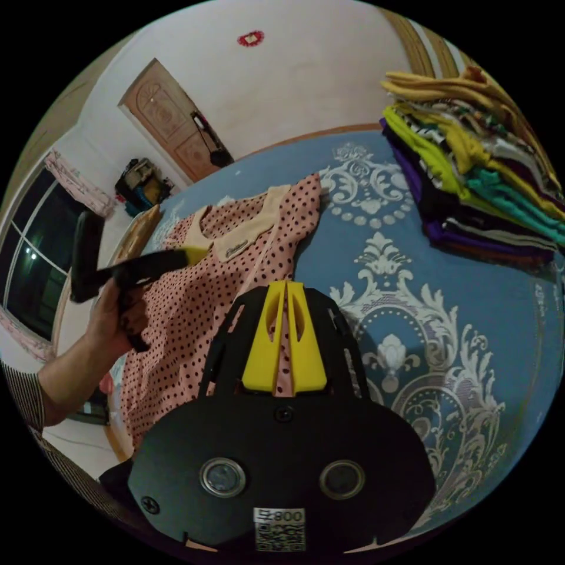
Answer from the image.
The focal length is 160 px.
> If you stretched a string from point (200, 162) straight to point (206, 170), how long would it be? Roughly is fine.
About 24cm
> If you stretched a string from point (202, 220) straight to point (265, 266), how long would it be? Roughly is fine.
About 41cm
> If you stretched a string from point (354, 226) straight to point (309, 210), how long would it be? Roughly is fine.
About 11cm
